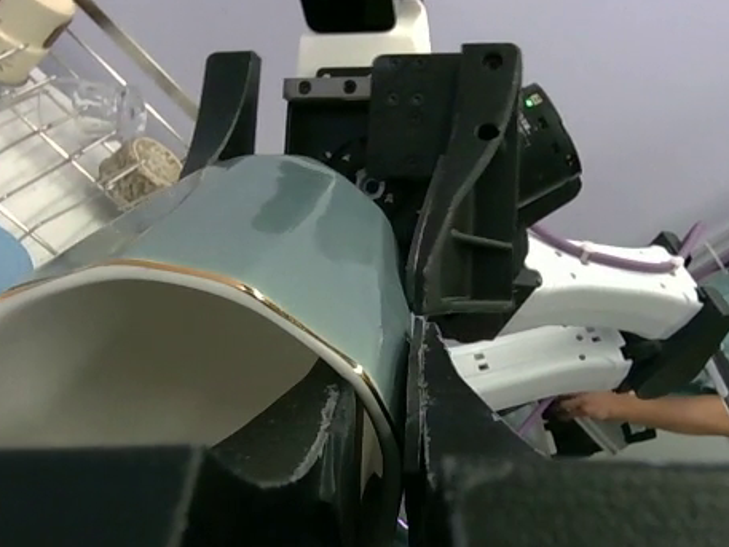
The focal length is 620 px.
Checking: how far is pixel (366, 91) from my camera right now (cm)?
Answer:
25.8
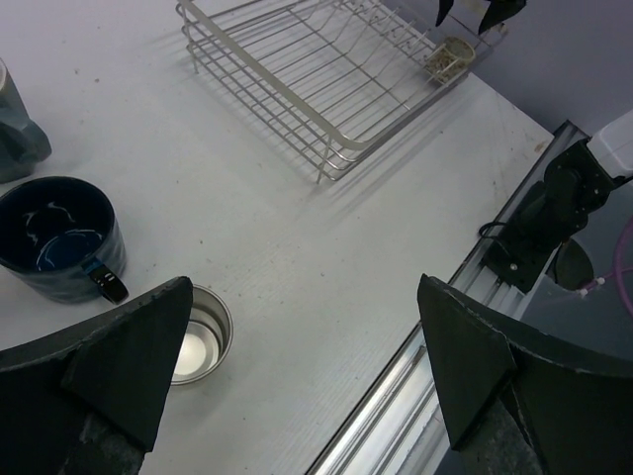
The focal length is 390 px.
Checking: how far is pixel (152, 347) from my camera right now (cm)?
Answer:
11.7
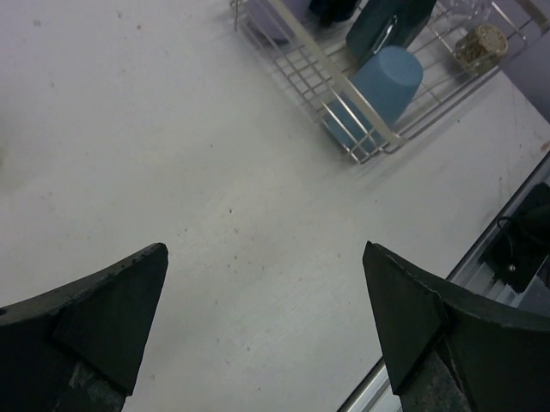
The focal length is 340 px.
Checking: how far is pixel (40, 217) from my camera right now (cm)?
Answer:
31.7
